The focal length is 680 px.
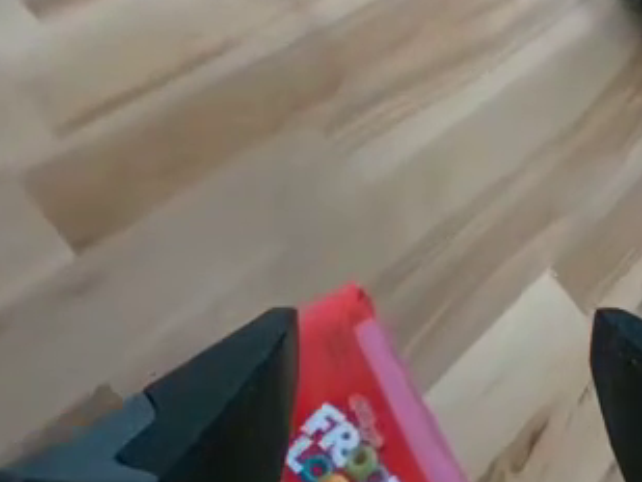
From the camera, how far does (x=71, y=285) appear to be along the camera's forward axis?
10.47 inches

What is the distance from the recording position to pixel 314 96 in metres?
0.321

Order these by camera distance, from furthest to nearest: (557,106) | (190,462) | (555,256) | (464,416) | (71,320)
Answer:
(557,106), (555,256), (464,416), (71,320), (190,462)

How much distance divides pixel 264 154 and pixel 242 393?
0.235m

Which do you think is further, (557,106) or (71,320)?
(557,106)

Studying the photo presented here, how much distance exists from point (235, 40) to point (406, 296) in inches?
5.59

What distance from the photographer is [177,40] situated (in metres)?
0.307

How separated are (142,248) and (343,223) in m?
0.088

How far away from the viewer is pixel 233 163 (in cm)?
30.0

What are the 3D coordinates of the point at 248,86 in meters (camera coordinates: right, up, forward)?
(-0.032, 0.071, 0.312)

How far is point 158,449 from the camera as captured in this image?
0.065 metres

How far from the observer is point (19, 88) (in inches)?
11.02

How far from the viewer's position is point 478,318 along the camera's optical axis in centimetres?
31.6

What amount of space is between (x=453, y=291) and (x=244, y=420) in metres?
0.247

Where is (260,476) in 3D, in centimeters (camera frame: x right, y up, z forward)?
(-0.7, -3.0, 8.7)

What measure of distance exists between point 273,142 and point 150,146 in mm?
53

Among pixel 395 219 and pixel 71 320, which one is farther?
pixel 395 219

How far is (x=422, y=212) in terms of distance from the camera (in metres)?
0.322

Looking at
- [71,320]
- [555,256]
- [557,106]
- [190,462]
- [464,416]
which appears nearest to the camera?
[190,462]

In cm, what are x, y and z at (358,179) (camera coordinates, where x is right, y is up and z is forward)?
(1.8, 2.9, 31.6)

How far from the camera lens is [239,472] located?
0.259 ft

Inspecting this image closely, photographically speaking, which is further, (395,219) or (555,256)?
(555,256)

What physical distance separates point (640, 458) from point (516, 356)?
239 millimetres
